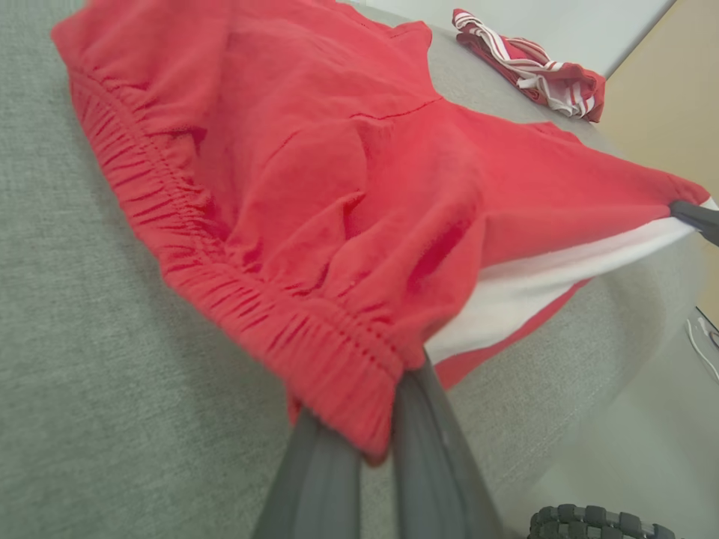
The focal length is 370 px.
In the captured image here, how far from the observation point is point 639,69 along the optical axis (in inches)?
41.93

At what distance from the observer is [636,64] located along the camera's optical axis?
1068 mm

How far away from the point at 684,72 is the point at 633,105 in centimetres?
14.3

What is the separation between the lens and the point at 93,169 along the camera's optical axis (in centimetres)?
14.2

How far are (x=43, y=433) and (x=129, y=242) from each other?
6.8 cm

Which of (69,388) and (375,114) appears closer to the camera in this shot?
(69,388)

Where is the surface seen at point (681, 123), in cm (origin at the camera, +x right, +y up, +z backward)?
(92.6, 42.2, -101.6)

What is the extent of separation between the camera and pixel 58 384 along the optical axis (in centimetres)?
10.3

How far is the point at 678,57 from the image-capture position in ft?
3.237

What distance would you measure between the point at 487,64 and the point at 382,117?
33.8 cm

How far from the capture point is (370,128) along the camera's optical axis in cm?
17.6

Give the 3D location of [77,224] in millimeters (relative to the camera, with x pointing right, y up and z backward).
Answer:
(-101, 16, -128)

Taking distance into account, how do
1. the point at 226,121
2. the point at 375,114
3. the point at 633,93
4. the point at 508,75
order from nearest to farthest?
the point at 226,121, the point at 375,114, the point at 508,75, the point at 633,93

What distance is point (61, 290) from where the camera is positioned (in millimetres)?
116

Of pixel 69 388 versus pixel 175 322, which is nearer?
pixel 69 388

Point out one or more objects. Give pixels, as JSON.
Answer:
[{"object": "gathered waistband", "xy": [217, 276]}]

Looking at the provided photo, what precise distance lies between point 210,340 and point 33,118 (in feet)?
0.383

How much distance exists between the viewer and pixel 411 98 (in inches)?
8.96
